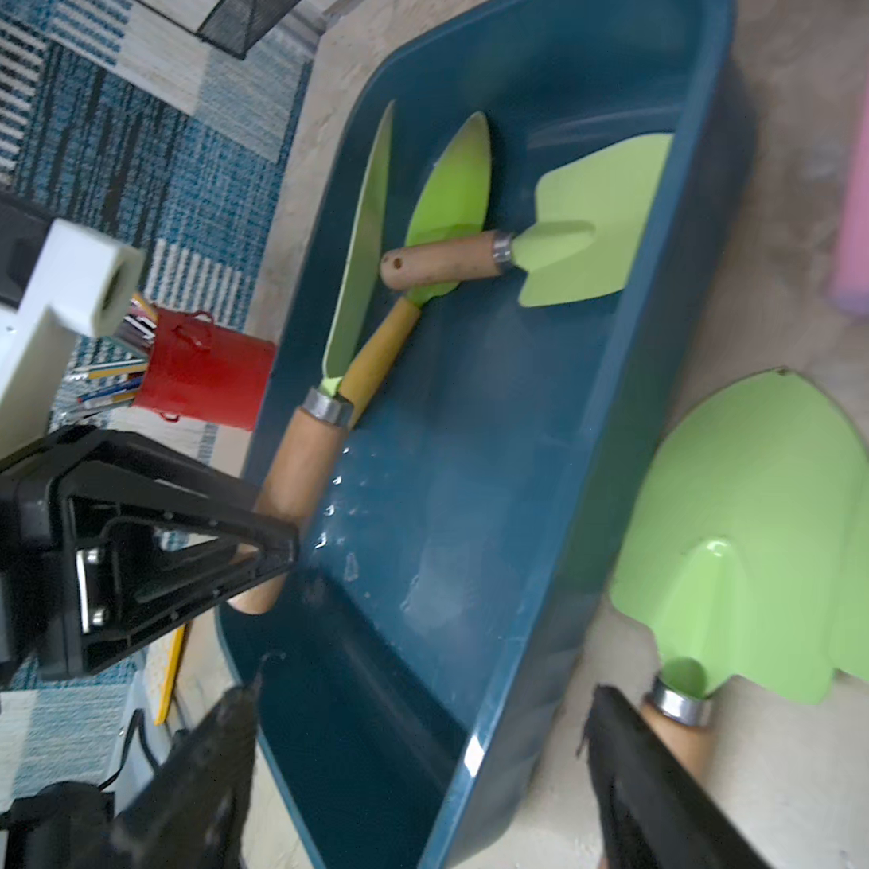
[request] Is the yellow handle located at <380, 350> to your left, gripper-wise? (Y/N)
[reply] Y
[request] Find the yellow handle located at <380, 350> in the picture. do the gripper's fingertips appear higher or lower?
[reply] lower
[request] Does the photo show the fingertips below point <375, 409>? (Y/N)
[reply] Y
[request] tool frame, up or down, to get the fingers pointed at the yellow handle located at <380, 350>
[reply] down
